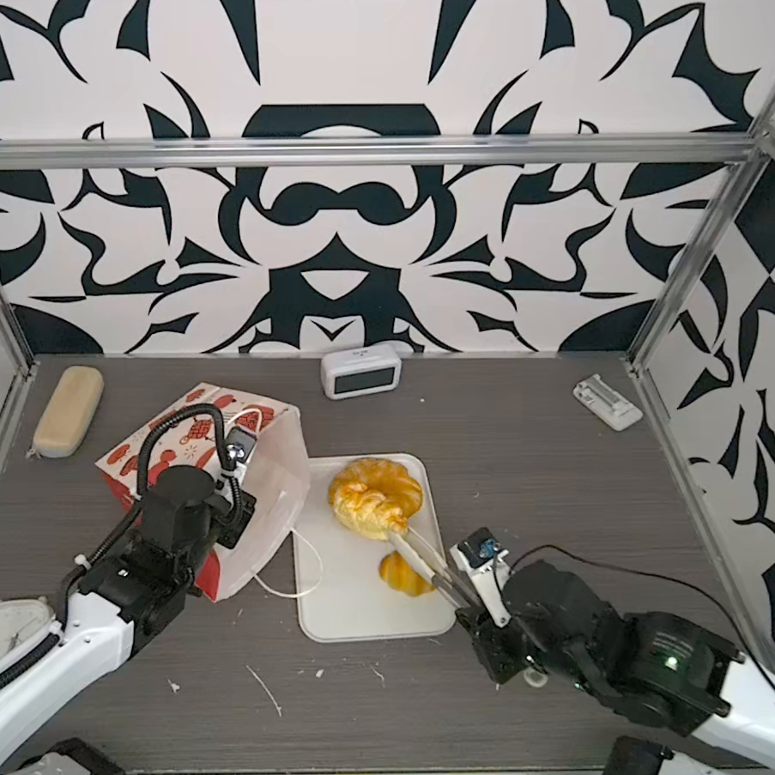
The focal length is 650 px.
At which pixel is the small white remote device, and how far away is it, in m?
(604, 402), 1.149 m
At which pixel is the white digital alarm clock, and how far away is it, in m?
(347, 372), 1.124 m
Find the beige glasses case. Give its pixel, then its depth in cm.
(74, 393), 112.3 cm
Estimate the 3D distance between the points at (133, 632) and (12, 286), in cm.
80.5
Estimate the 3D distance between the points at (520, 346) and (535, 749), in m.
0.74
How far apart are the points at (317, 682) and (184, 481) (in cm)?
39.0
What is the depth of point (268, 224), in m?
1.07
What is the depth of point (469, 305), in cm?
119.7
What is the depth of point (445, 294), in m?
1.18
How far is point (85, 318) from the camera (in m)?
1.21
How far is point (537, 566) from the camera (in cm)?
56.8
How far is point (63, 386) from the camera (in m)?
1.13
